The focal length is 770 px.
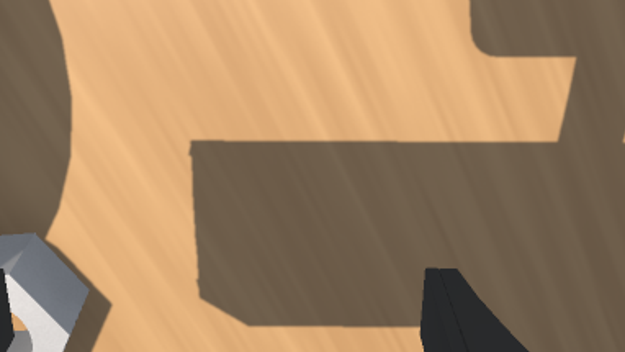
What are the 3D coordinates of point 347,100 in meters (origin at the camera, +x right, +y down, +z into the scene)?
(0.009, -0.019, 0.191)

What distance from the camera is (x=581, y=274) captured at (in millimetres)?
214

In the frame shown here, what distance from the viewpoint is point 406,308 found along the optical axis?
8.61 inches

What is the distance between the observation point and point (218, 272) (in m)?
0.213

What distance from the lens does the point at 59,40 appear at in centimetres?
18.4

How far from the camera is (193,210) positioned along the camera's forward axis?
0.671 ft

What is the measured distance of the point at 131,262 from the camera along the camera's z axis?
8.32 inches

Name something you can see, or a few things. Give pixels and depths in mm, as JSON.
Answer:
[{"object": "nut", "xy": [31, 298], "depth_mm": 192}]

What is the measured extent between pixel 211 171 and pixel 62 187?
4.0 cm

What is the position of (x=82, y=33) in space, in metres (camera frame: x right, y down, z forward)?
(-0.055, -0.034, 0.183)

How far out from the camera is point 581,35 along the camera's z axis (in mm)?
185

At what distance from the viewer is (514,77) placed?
7.44 inches

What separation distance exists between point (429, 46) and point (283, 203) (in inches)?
2.18
